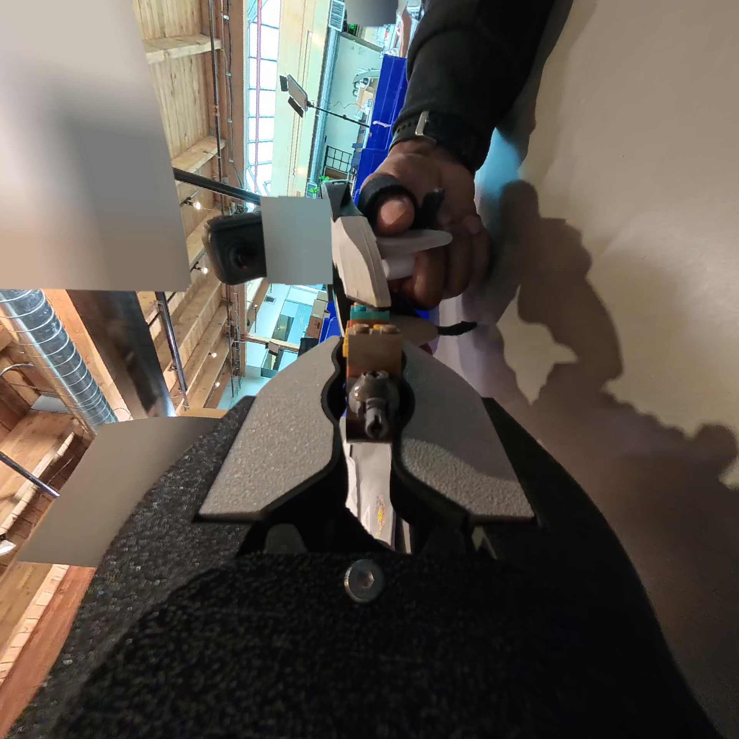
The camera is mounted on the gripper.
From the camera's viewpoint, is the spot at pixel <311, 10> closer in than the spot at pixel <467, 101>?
No.
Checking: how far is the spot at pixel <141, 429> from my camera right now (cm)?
About 69.5 cm.
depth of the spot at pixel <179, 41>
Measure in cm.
About 359.4 cm.
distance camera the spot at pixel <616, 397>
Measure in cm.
About 11.7 cm.
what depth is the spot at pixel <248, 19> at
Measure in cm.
About 426.1 cm.
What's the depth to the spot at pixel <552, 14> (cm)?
About 21.9 cm.
